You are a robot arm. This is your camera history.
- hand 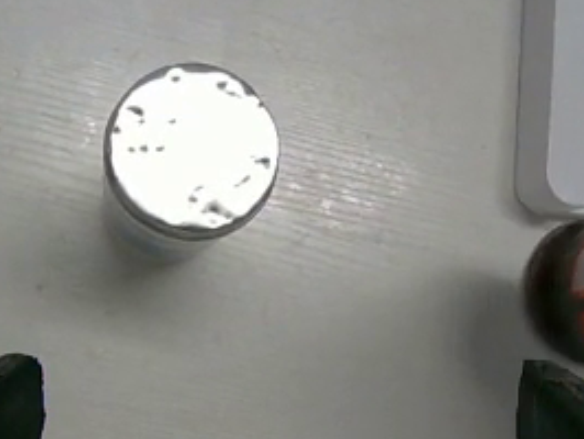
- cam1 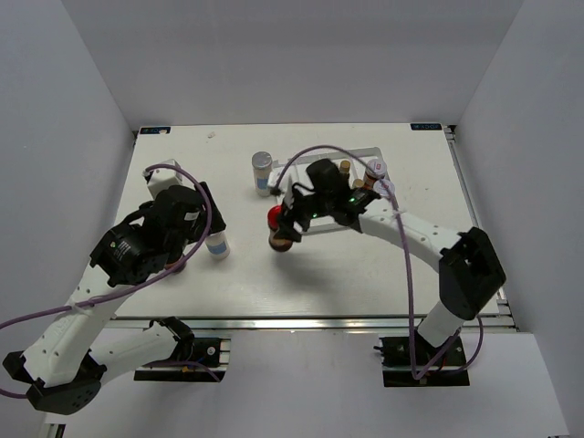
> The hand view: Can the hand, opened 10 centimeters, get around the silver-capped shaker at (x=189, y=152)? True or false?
true
